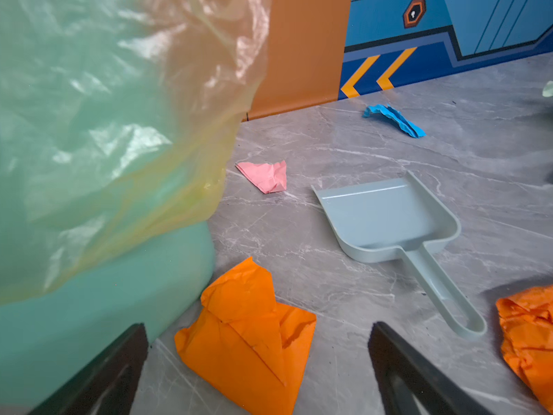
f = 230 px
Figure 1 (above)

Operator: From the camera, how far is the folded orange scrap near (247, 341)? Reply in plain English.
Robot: That's 7.1 inches.
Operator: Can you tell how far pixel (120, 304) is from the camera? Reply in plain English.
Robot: Pixel (120, 304) sits about 5.6 inches away.
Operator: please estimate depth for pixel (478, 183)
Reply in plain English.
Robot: It's 12.3 inches away.
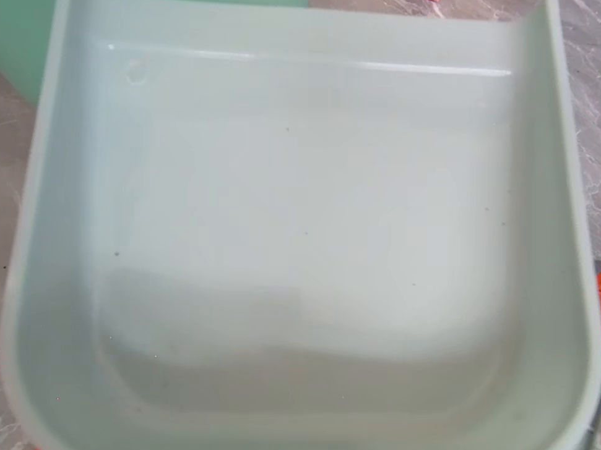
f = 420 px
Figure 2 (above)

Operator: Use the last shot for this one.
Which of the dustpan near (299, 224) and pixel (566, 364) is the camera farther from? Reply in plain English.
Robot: The dustpan near (299, 224) sits farther back.
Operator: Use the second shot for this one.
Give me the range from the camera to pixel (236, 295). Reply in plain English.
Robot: That's 4.1 inches.
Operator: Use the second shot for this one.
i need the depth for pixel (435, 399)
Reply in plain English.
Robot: It's roughly 3.9 inches from the lens.
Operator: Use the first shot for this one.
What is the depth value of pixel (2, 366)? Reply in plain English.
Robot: That's 4.2 inches.
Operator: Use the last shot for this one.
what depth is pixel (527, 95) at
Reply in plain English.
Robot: Its depth is about 4.5 inches.
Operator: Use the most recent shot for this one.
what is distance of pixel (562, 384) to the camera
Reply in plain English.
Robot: Looks like 3.3 inches.
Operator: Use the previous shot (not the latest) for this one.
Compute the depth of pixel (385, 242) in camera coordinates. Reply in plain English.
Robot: Looks like 10.2 inches.
